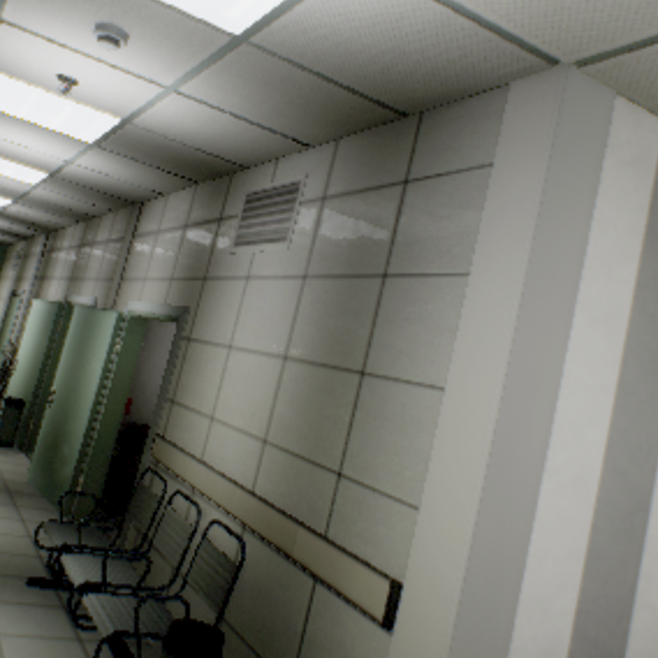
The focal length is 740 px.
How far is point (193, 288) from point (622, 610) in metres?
3.82

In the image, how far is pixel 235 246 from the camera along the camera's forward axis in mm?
5361

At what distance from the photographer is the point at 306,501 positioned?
3.77m

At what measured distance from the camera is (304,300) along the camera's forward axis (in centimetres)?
429

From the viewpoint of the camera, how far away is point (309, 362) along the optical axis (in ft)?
13.4

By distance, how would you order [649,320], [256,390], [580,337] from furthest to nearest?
[256,390] → [649,320] → [580,337]

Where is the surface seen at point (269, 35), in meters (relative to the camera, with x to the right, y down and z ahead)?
(-0.27, -1.31, 3.18)

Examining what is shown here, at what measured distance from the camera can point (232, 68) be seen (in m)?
3.64

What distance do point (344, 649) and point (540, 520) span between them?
1.01 meters

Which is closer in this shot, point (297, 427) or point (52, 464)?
point (297, 427)

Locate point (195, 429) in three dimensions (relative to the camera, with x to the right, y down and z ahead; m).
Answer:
(-0.94, 0.68, 5.17)

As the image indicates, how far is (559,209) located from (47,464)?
6543 mm

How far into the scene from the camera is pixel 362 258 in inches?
152

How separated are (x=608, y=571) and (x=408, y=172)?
1.96 metres

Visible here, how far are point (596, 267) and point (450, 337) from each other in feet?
2.11

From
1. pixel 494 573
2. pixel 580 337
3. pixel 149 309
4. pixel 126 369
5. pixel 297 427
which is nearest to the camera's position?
pixel 494 573

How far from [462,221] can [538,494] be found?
1158 millimetres

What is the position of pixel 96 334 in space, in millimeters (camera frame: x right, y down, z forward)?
(-2459, 39, 7620)

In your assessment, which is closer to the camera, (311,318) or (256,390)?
(311,318)

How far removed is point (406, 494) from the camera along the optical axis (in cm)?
316

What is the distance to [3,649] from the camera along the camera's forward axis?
4.18 metres

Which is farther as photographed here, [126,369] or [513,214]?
[126,369]

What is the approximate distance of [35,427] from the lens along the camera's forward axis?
32.4ft
